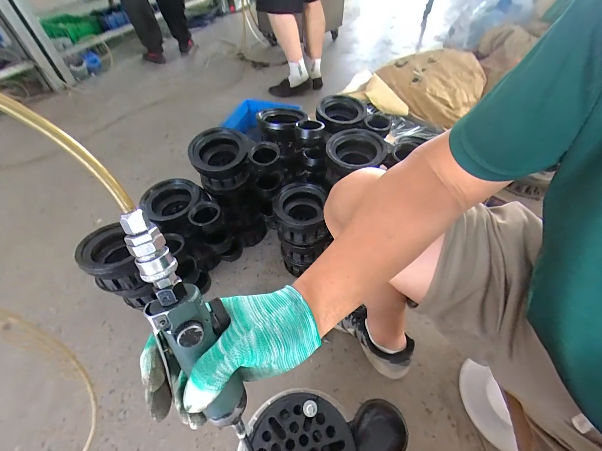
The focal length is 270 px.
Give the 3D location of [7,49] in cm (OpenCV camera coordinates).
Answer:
(-165.8, -99.3, 151.4)

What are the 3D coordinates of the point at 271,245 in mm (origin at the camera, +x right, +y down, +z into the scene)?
(-100, 66, 908)

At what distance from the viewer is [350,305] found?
0.904 feet

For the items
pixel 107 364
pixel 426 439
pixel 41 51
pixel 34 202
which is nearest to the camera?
pixel 426 439

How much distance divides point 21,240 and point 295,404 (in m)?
1.17

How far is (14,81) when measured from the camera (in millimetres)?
1523

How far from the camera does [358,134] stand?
0.68 m

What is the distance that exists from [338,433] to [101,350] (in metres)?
0.66

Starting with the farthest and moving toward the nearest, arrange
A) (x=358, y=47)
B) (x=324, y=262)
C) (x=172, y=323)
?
(x=358, y=47), (x=324, y=262), (x=172, y=323)

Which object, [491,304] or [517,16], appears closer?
[491,304]

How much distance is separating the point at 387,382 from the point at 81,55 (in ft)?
7.74

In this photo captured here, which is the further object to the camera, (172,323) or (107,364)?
(107,364)

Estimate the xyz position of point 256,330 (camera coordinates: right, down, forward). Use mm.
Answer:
(-36, 86, 218)

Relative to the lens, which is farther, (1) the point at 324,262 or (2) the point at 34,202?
(2) the point at 34,202

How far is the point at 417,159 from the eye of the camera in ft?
1.05

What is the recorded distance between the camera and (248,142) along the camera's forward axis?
0.69m

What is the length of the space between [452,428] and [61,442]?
0.84 metres

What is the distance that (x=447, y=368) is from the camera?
2.150 ft

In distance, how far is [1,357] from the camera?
674 millimetres

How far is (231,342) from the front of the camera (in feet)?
0.69

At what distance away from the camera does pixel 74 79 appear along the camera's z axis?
151.7 cm

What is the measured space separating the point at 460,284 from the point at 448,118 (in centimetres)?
106.7

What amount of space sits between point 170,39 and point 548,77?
2.65m
